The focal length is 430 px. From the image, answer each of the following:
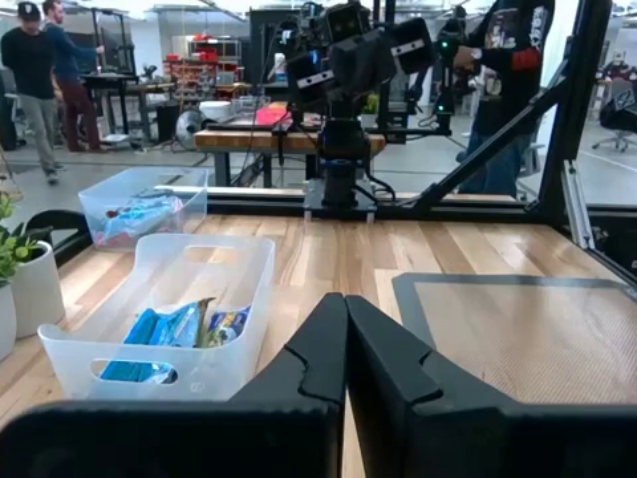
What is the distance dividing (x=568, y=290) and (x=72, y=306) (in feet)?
1.887

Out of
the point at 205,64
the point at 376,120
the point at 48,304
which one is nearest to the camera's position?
the point at 48,304

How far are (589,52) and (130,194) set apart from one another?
0.735 metres

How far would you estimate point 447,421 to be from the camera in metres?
0.048

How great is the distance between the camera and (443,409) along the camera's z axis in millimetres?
55

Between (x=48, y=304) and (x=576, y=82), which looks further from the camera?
(x=576, y=82)

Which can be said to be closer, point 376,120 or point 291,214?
point 291,214

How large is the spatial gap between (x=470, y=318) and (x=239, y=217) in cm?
44.1

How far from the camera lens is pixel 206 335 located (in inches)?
15.19

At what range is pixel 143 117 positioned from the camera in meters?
4.623

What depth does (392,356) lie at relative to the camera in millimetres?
72

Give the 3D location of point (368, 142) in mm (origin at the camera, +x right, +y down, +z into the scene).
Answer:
(82, -159, 713)

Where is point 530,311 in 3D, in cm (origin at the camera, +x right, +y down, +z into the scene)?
(23.1, 7.9, 47.1)

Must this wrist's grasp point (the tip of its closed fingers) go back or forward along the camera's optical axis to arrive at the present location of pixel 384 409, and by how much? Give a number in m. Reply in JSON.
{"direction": "back", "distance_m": 0.040}

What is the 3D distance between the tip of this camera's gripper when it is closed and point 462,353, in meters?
0.325

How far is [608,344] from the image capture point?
413 millimetres

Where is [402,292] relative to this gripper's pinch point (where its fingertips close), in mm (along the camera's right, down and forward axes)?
(90, 43, 396)

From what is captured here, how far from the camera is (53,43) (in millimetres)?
3701

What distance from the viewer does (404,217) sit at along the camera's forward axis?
75.3cm

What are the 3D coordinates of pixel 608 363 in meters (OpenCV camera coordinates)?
(0.261, 0.112, 0.387)

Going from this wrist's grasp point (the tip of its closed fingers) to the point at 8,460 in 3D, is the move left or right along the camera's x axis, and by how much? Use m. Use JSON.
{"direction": "left", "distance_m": 0.033}

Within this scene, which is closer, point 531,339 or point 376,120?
point 531,339

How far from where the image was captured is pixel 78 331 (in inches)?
12.68

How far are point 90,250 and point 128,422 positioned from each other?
0.655m

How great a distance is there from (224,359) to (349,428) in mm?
112

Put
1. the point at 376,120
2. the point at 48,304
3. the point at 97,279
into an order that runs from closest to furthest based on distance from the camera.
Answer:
the point at 48,304 < the point at 97,279 < the point at 376,120

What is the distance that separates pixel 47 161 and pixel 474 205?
4.162 metres
